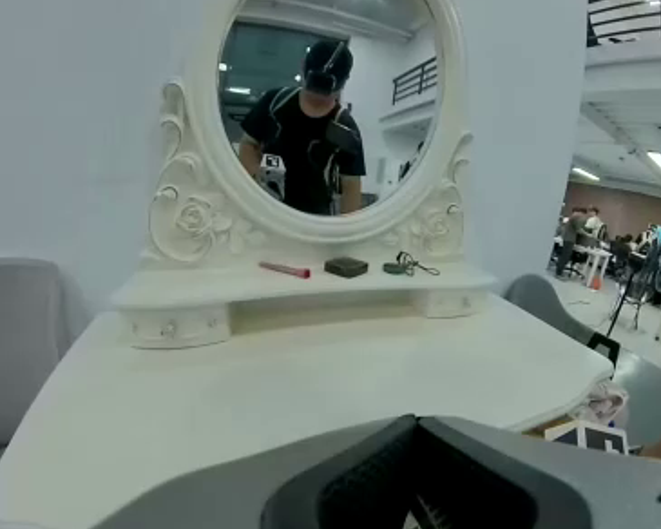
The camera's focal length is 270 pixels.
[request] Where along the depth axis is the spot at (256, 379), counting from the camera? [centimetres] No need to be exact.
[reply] Its depth is about 38 centimetres.
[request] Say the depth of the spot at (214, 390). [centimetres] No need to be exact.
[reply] Estimated at 36 centimetres.
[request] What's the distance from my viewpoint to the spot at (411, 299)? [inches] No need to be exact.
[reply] Approximately 24 inches.
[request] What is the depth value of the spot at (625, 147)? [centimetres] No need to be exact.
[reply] 236 centimetres or so.
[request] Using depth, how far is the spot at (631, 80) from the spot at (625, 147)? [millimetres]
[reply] approx 1982 millimetres
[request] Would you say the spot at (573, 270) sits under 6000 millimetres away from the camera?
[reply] yep
